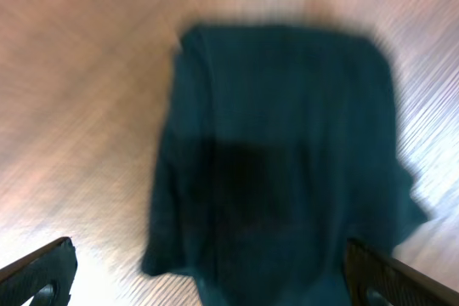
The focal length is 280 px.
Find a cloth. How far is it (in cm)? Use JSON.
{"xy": [283, 181], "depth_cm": 17.4}
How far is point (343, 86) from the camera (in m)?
0.184
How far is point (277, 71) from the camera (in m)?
0.180
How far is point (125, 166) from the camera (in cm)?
16.7
